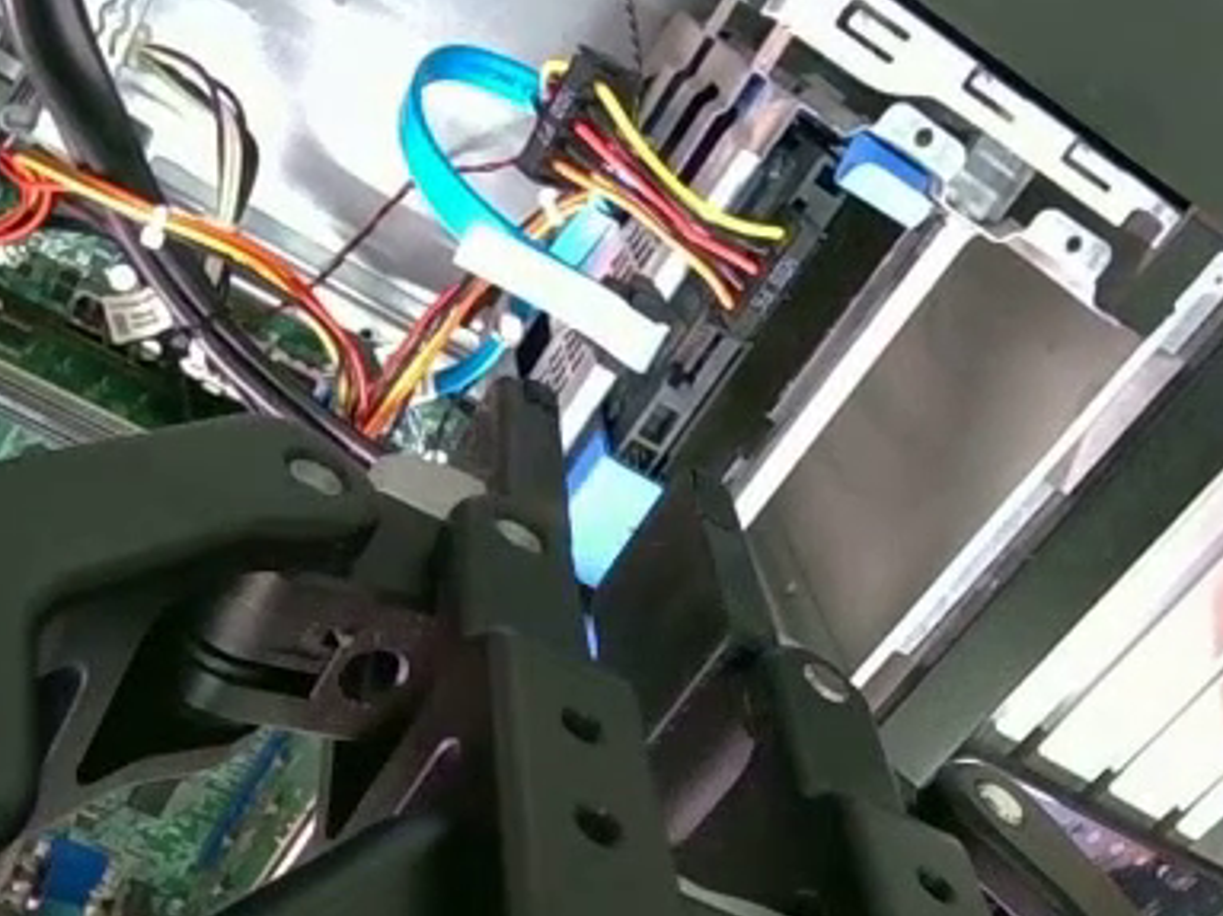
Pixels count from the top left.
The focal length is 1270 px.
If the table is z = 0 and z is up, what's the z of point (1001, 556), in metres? around 0.168 m
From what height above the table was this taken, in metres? around 0.379 m
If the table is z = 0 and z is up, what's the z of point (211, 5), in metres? around 0.000 m
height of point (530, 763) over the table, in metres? around 0.312 m
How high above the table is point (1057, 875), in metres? around 0.297 m
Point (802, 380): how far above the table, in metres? around 0.153 m
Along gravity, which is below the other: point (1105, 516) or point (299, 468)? point (1105, 516)
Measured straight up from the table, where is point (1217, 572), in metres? around 0.000 m
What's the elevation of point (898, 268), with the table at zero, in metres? around 0.151 m
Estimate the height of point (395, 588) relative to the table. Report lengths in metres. around 0.279 m
